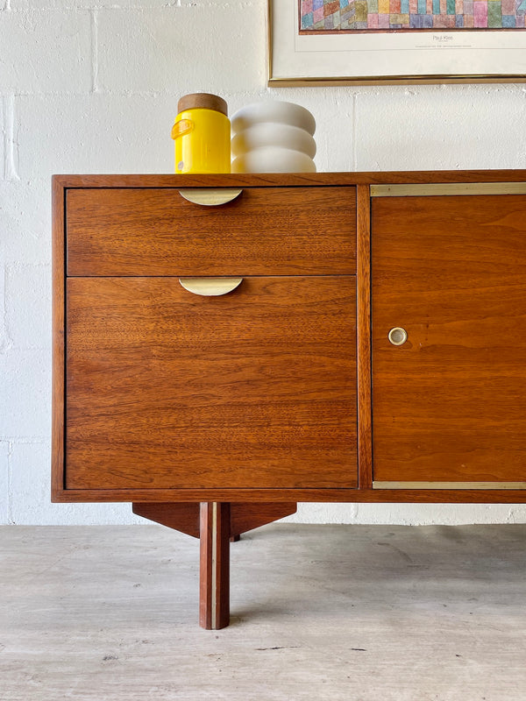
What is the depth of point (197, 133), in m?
0.886
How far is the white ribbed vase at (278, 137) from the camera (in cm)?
91.9
